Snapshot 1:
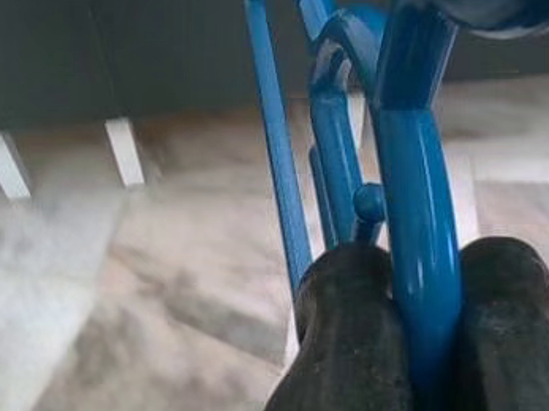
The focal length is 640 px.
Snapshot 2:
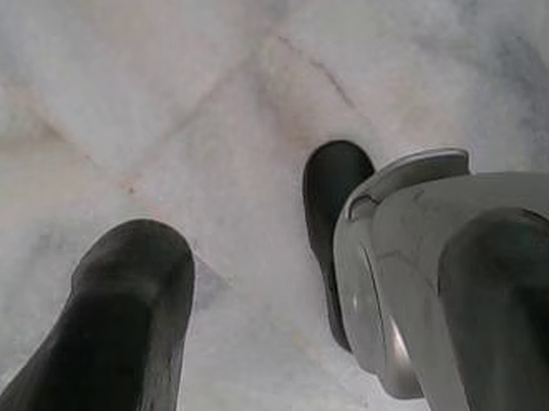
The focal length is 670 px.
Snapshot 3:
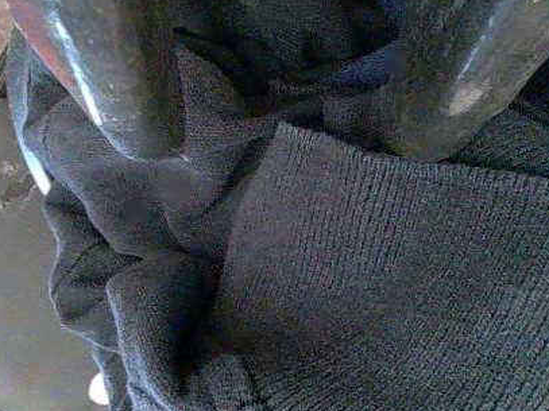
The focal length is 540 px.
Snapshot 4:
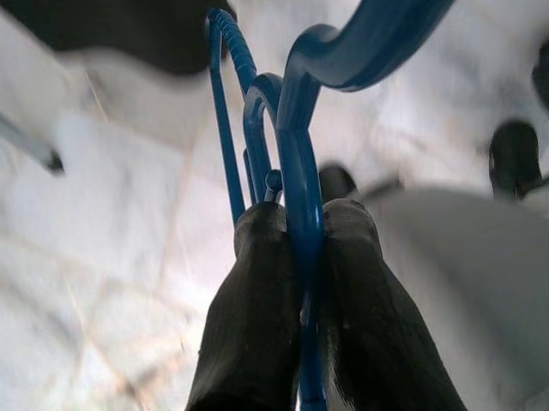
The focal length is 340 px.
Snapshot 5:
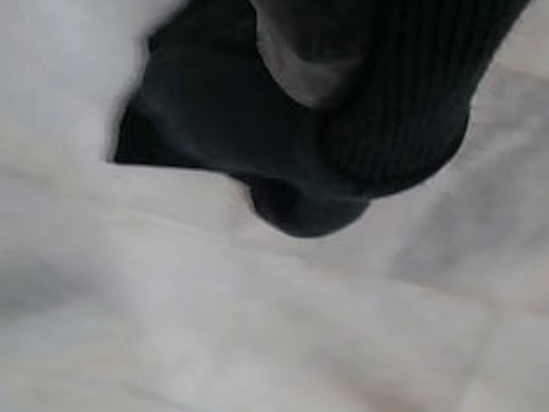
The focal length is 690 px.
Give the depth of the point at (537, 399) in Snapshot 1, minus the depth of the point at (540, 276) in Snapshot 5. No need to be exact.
-25 in
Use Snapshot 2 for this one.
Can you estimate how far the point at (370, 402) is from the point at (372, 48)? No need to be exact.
12 in
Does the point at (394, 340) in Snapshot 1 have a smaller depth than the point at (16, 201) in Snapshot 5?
yes
